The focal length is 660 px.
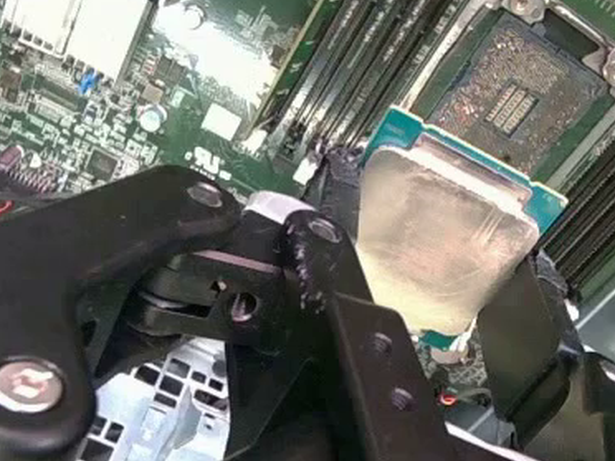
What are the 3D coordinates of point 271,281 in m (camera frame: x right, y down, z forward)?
(-0.006, 0.008, 0.108)

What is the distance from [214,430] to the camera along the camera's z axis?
0.264 metres

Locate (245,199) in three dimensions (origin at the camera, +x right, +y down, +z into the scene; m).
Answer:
(-0.026, -0.013, 0.294)

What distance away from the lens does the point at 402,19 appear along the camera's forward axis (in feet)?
0.800

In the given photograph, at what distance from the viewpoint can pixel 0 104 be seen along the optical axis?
0.938 ft

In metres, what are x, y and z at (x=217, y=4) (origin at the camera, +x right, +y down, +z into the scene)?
(-0.032, -0.083, 0.253)

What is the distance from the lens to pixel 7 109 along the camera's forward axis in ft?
0.941

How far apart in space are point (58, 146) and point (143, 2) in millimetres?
78

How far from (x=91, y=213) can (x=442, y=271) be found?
0.084m

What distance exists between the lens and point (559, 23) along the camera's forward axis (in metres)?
0.236

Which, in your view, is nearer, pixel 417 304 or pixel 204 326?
pixel 204 326

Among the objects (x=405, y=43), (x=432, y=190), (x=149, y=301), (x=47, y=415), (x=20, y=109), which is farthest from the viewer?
(x=20, y=109)

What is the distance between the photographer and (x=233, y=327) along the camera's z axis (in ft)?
0.352

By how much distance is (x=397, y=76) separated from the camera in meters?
0.256

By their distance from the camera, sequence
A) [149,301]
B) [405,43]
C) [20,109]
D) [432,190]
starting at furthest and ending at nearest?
[20,109], [405,43], [432,190], [149,301]

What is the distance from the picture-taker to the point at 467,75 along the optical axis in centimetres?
25.1

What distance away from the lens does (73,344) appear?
0.231 ft

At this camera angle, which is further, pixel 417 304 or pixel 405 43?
pixel 405 43

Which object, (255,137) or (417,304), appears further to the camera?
(255,137)

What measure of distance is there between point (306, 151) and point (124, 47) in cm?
7.7

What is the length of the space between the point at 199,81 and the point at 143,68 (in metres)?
0.022

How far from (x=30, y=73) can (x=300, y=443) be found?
0.245 meters

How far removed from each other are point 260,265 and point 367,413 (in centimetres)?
4.2
